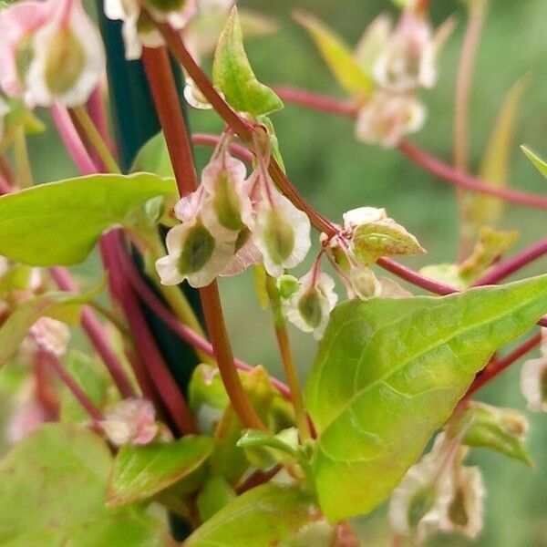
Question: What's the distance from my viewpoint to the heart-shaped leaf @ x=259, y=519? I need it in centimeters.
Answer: Somewhere near 16.6 cm.

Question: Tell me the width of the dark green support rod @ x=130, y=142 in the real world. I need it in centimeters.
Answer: Maybe 1.2 cm.

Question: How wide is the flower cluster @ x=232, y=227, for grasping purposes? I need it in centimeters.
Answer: About 1.6 cm, judging by the image.

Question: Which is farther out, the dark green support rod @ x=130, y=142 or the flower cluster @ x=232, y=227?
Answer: The dark green support rod lies farther out.

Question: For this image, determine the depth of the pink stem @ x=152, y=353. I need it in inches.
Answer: Around 7.2 in.

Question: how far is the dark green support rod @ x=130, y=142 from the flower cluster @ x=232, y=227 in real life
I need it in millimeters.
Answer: 49 mm or so.

